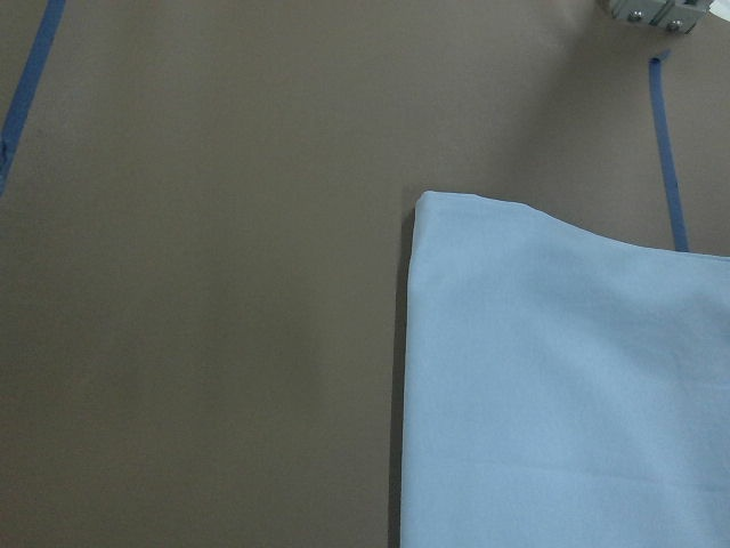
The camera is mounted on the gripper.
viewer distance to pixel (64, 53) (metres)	0.303
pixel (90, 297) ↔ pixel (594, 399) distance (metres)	0.268
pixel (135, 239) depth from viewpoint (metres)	0.275
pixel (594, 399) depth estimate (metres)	0.290
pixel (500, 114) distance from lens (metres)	0.347
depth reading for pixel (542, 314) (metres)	0.303
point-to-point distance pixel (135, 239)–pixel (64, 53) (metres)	0.125
